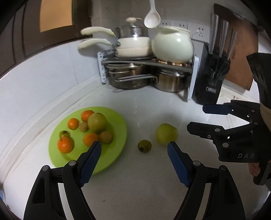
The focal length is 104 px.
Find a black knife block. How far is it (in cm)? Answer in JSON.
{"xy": [210, 81], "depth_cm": 27.4}
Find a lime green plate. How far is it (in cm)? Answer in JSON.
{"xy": [118, 132], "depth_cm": 23.9}
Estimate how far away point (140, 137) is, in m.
0.24
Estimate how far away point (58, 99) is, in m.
0.31
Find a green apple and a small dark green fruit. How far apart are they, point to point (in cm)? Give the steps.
Green apple: pixel (166, 134), depth ~ 19.9 cm
Small dark green fruit: pixel (144, 146), depth ~ 20.0 cm
Offset across the image ~ 5.0 cm
Depth offset = 20.0 - 19.9 = 0.1 cm
Straight-line distance = sqrt(offset across the image**2 + depth offset**2) = sqrt(5.0**2 + 0.1**2) = 5.0 cm
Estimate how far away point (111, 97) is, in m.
0.39
